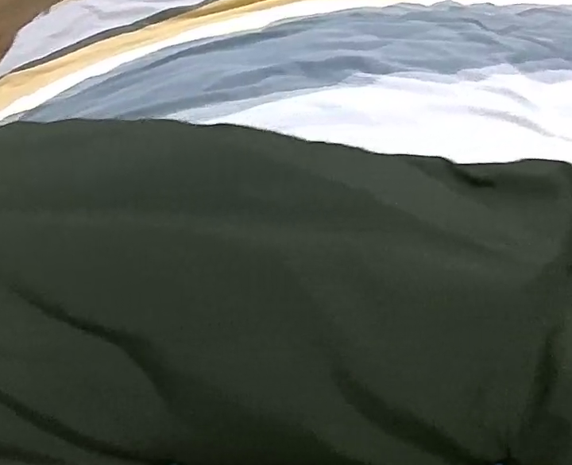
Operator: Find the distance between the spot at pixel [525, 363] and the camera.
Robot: approx. 4.4 inches
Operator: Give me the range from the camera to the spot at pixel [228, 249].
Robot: approx. 5.1 inches
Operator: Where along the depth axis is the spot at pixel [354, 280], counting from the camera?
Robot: approx. 4.8 inches
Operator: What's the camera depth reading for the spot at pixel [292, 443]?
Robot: approx. 4.2 inches
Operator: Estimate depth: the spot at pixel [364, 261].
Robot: approx. 4.9 inches
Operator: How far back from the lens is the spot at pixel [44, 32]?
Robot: approx. 41.3 inches
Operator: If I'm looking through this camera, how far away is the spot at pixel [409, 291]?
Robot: approx. 4.7 inches
